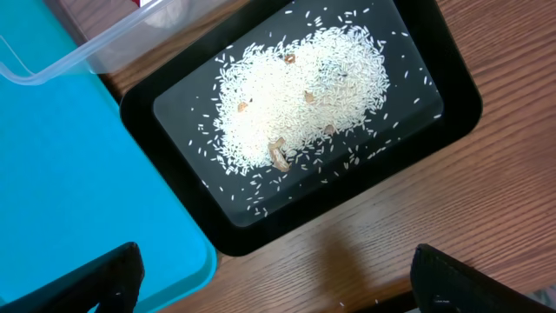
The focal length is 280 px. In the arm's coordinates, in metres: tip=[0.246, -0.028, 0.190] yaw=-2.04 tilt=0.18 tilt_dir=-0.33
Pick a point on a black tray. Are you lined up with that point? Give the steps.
Black tray: at (159, 117)
Spot straight below the gripper: (281, 141)
Gap right in the picture ≈ -0.127 m
Gap up in the picture ≈ 0.022 m
Picture right, in the arm's axes = (cos(yaw), sin(yaw)) = (cos(-2.04), sin(-2.04)) = (-0.452, -0.892)
Picture up, in the arm's axes = (-sin(yaw), cos(yaw)) = (0.892, -0.452)
Move = gap right × picture right + gap up × picture up = -0.127 × (-0.452, -0.892) + 0.022 × (0.892, -0.452) = (0.077, 0.103) m
Goal = tip + move = (0.246, -0.028) + (0.077, 0.103) = (0.323, 0.075) m
Length of the move = √(0.077² + 0.103²) = 0.129 m
Lined up (within 0.02 m)? 0.129 ≥ 0.02, so no
